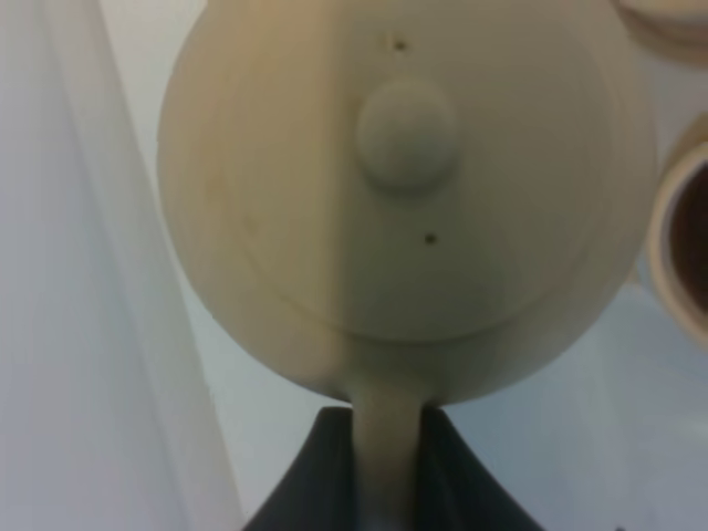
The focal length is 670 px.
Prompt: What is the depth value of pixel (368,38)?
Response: 3.7in

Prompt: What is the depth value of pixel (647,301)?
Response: 7.9in

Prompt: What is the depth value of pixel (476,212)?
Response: 3.8in

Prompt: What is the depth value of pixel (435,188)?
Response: 3.7in

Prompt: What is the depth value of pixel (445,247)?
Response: 3.8in

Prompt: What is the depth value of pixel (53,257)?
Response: 13.4in

